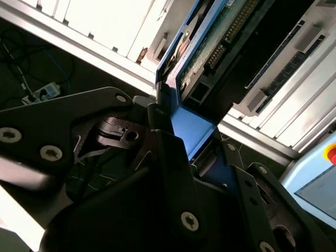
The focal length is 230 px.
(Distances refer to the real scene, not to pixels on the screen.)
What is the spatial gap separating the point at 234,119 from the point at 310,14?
0.188 m

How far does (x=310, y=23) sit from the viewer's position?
0.321 metres

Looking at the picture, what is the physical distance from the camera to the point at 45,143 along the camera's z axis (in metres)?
0.071

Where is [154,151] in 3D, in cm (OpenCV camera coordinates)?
(-0.5, 1.0, 9.0)

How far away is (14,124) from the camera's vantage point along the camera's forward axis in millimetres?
72

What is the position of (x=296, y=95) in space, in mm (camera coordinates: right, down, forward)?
(214, -51, 389)

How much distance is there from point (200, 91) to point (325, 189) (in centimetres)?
44.8

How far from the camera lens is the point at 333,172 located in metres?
0.425

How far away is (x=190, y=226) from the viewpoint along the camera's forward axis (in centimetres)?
6.5

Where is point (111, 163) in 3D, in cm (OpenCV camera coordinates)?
(-36.2, 24.1, 148.5)

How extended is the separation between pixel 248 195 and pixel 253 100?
0.314 m

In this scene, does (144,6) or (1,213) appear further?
(144,6)

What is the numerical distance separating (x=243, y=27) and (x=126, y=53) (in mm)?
274

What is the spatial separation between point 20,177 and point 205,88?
3.69 inches

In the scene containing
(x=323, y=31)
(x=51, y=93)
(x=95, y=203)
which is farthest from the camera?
(x=51, y=93)

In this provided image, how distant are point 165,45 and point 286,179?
33.0cm

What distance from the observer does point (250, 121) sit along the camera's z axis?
1.364 ft

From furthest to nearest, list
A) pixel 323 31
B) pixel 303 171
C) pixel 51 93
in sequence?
pixel 51 93, pixel 303 171, pixel 323 31

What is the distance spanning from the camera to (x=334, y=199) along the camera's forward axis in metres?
0.459

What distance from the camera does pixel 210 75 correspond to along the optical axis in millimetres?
125

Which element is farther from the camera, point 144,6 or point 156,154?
point 144,6

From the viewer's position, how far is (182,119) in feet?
0.429

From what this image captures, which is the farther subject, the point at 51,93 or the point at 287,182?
the point at 51,93
